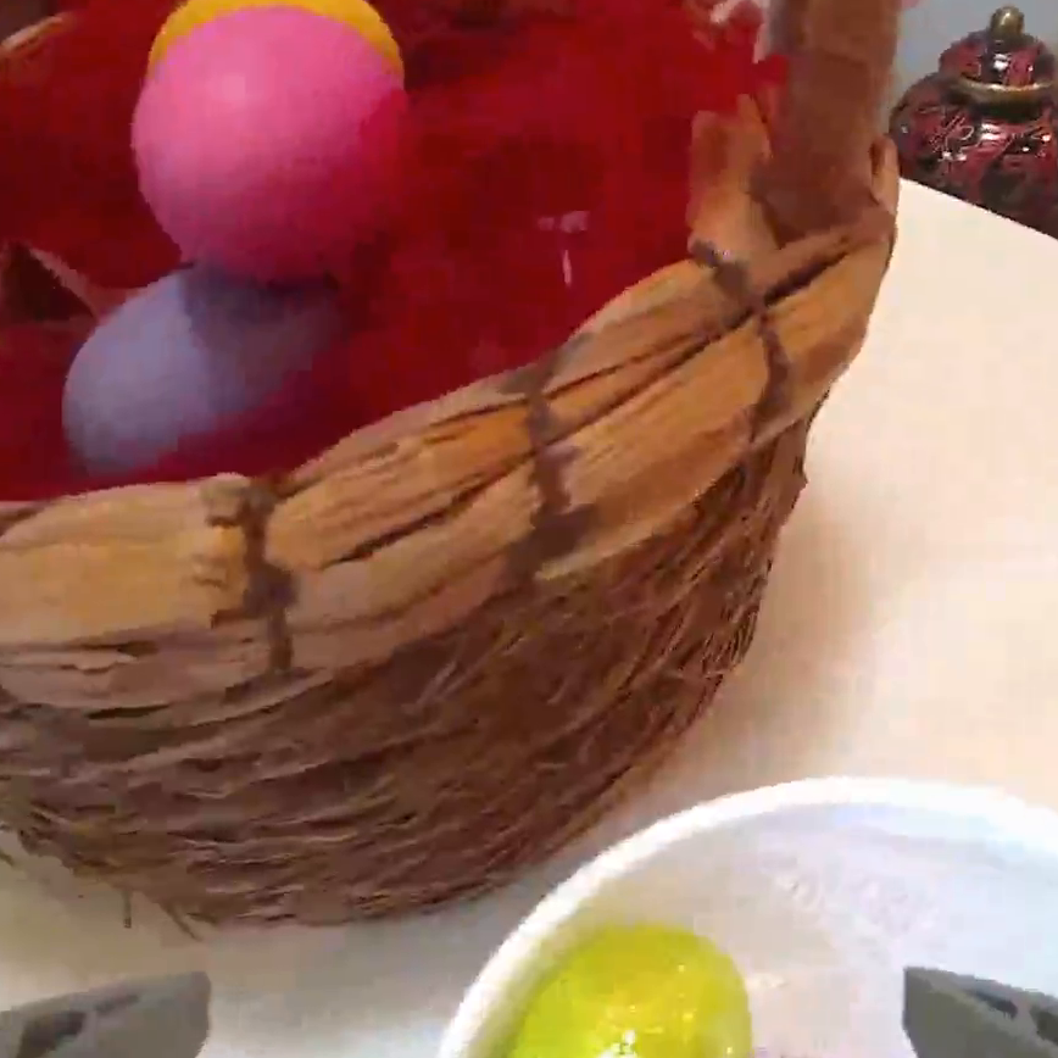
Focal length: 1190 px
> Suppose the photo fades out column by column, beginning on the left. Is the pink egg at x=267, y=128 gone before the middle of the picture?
Yes.
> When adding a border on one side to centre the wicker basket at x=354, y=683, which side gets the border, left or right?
Left.
